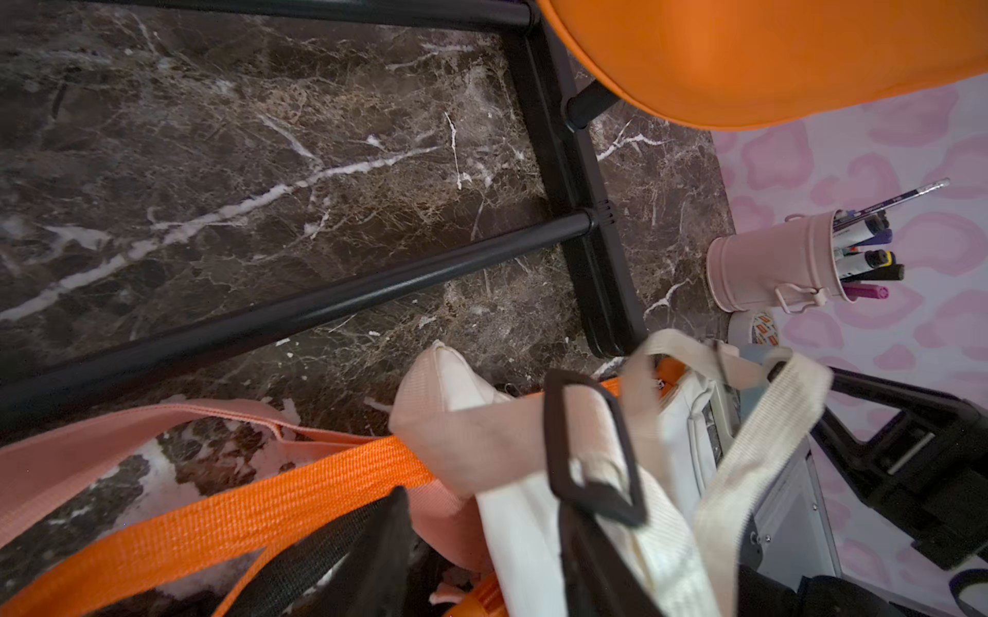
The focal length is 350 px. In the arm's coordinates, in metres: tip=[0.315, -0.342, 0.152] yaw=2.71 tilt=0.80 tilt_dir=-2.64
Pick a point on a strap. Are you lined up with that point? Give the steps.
Strap: pixel (77, 468)
Going straight down, the gripper lands at: (364, 426)
Offset right in the picture ≈ -0.118 m
Offset up in the picture ≈ -0.004 m
Picture right, in the arm's axes = (cos(yaw), sin(yaw)) = (cos(2.71), sin(2.71)) = (-0.908, 0.418)
Picture up, in the arm's axes = (-sin(yaw), cos(yaw)) = (-0.418, -0.908)
Move = offset right × picture right + offset up × picture up = -0.118 × (-0.908, 0.418) + (-0.004) × (-0.418, -0.908) = (0.109, -0.046) m
New position = tip + move = (0.315, -0.342) + (0.109, -0.046) = (0.424, -0.388) m
Distance to move = √(0.109² + (-0.046)²) = 0.118 m
Lined up (within 0.02 m)? 0.118 ≥ 0.02, so no
